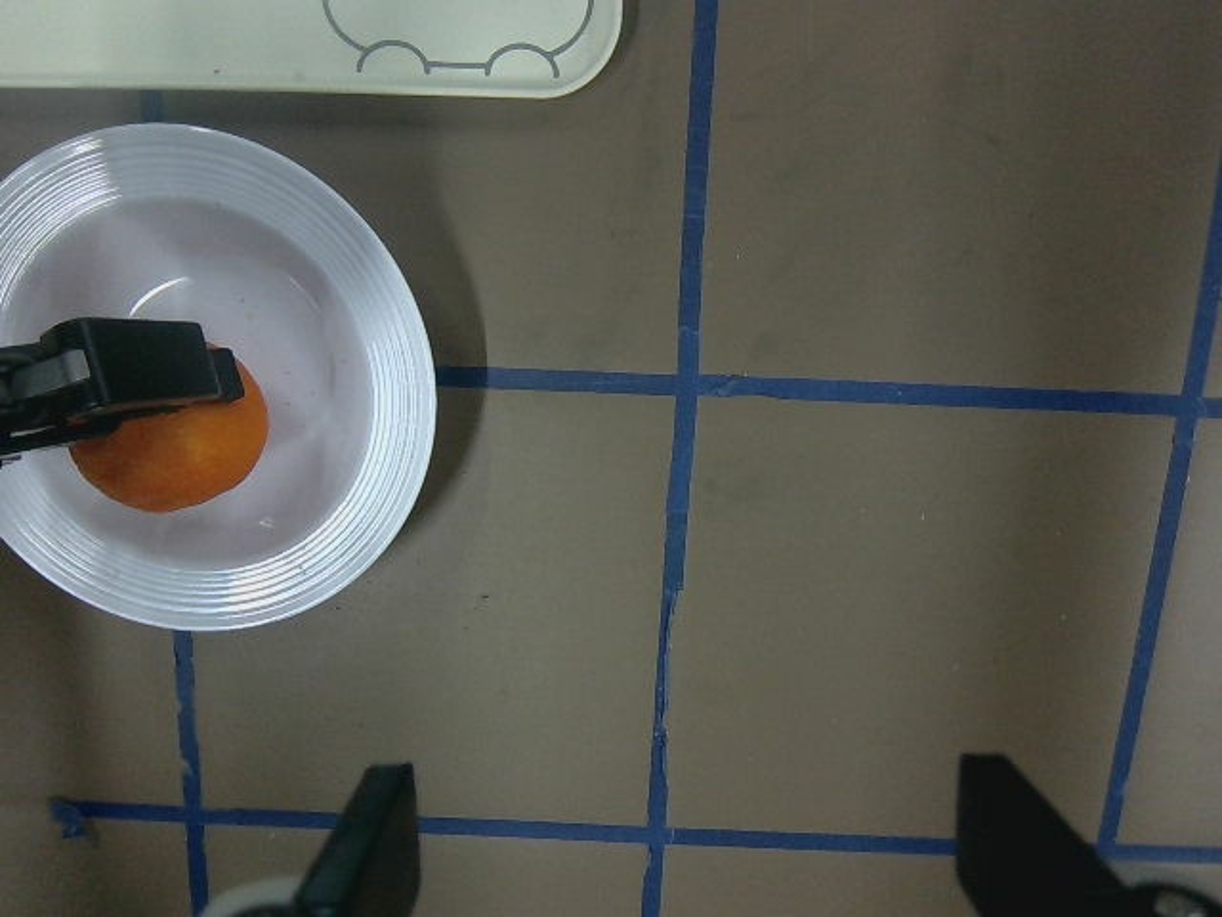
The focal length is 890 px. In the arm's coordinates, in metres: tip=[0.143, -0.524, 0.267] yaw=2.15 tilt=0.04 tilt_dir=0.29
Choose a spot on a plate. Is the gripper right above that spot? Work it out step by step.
Plate: pixel (142, 220)
Going straight down, the gripper lands at: (647, 494)
Offset right in the picture ≈ -0.214 m
Offset up in the picture ≈ 0.131 m
Picture right, in the arm's axes = (cos(yaw), sin(yaw)) = (cos(2.15), sin(2.15)) = (-0.547, 0.837)
Picture up, in the arm's axes = (-sin(yaw), cos(yaw)) = (-0.837, -0.547)
Move = offset right × picture right + offset up × picture up = -0.214 × (-0.547, 0.837) + 0.131 × (-0.837, -0.547) = (0.007, -0.251) m
Target = tip + move = (0.143, -0.524) + (0.007, -0.251) = (0.150, -0.775) m
Distance to move = √(0.007² + (-0.251)²) = 0.251 m
Lined up (within 0.02 m)? 0.251 ≥ 0.02, so no
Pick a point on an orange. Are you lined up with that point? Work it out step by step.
Orange: pixel (163, 463)
Going straight down, the gripper lands at: (647, 494)
Offset right in the picture ≈ -0.194 m
Offset up in the picture ≈ 0.032 m
Picture right, in the arm's axes = (cos(yaw), sin(yaw)) = (cos(2.15), sin(2.15)) = (-0.547, 0.837)
Picture up, in the arm's axes = (-sin(yaw), cos(yaw)) = (-0.837, -0.547)
Move = offset right × picture right + offset up × picture up = -0.194 × (-0.547, 0.837) + 0.032 × (-0.837, -0.547) = (0.079, -0.180) m
Target = tip + move = (0.143, -0.524) + (0.079, -0.180) = (0.222, -0.704) m
Distance to move = √(0.079² + (-0.180)²) = 0.197 m
Lined up (within 0.02 m)? 0.197 ≥ 0.02, so no
